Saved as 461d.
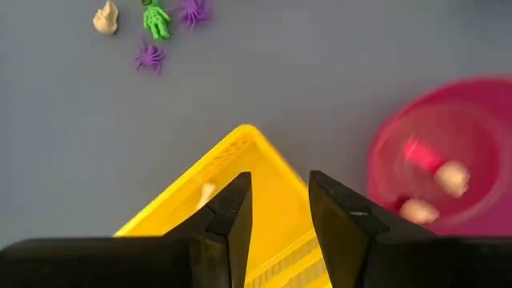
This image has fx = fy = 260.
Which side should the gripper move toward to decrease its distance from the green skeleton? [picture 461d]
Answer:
left
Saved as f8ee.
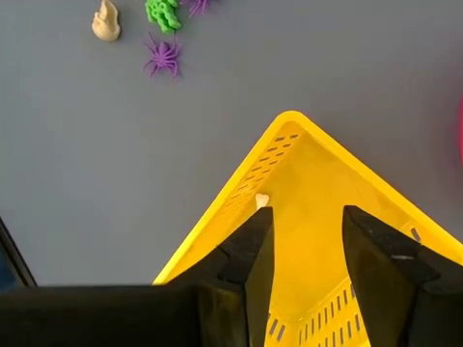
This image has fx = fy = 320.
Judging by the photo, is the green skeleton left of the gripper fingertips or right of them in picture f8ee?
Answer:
left
